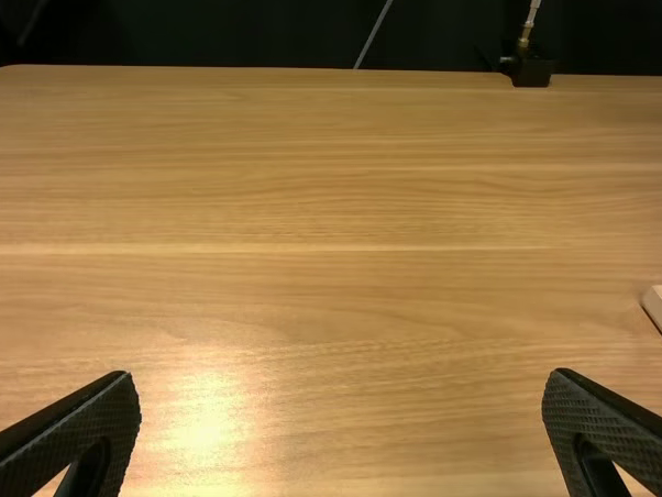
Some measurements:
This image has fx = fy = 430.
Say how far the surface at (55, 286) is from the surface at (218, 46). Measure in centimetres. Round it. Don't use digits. forty-three centimetres
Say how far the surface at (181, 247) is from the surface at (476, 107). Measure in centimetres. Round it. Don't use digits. thirty-seven centimetres
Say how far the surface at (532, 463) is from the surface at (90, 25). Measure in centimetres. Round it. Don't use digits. sixty-eight centimetres
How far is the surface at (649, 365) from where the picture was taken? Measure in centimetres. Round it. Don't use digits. twenty-four centimetres
